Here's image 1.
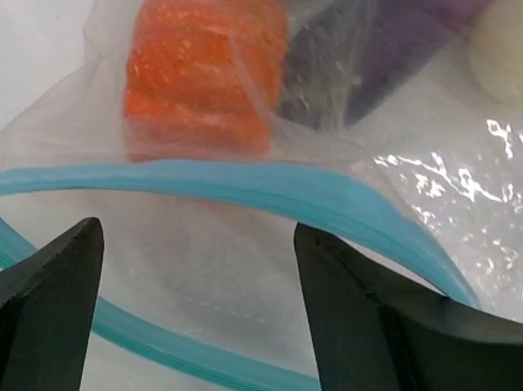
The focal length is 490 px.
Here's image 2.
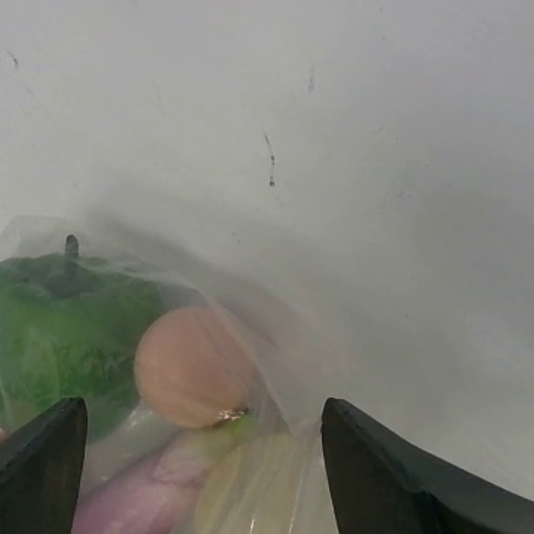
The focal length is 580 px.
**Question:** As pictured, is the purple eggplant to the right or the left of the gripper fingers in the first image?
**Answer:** right

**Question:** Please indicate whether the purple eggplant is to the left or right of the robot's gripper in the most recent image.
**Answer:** left

